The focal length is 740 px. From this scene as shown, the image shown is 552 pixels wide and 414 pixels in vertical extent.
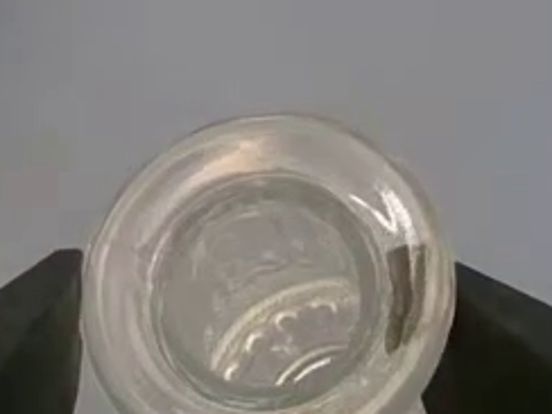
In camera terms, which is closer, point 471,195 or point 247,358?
point 247,358

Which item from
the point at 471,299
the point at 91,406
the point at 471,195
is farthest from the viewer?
the point at 471,195

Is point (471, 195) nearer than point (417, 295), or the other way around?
point (417, 295)

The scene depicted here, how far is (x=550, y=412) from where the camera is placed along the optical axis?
0.249 ft

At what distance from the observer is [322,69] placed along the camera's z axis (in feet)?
0.835

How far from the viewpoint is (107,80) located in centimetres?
24.7

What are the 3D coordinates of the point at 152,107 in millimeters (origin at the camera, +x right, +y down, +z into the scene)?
(-42, -34, 245)

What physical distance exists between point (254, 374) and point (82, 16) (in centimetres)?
18.9

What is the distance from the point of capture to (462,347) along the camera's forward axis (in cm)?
9.2

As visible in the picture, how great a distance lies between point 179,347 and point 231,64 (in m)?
0.166

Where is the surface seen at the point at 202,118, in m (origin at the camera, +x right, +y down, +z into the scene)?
(-0.025, -0.030, 0.245)

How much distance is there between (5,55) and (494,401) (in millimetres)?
213

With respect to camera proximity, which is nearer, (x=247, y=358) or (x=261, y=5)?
(x=247, y=358)

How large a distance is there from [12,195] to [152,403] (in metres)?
0.156

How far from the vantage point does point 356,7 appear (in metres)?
0.263

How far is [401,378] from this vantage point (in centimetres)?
9.5

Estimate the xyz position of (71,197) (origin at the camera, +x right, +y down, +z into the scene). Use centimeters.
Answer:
(-6.7, -0.3, 23.4)

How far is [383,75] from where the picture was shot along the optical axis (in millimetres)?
256

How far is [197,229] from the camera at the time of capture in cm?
10.6

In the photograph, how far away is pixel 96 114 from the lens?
0.243 meters

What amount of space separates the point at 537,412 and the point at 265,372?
0.035m

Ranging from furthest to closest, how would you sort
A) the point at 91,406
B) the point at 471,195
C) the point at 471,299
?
the point at 471,195 > the point at 91,406 > the point at 471,299

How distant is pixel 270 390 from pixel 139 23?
0.186 meters
